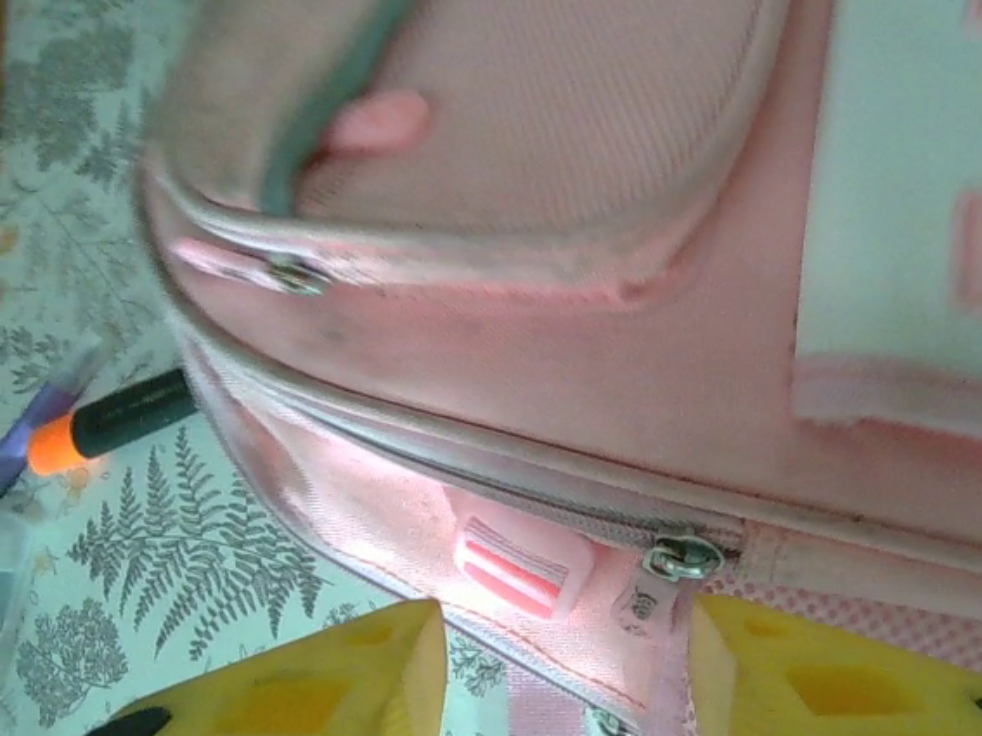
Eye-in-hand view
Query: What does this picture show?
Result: It shows a close view of a pink zipped bag on a plant-patterned surface, with a yellow gripper in front of it.
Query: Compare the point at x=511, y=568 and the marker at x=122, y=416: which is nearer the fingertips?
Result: The point at x=511, y=568.
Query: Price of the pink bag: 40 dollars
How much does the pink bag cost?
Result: The pink bag costs 40 dollars.
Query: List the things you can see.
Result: A pink bag with zips, an orange-and-black object, a purple pen-like object, a plant-patterned surface and yellow gripper jaws.
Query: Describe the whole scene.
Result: A pink bag with several zips lies on a pale green surface printed with dark ferns and other plants. An orange-and-black object and a purple pen-like object lie to the left of the bag. The yellow jaws of a gripper reach in from the bottom of the view.
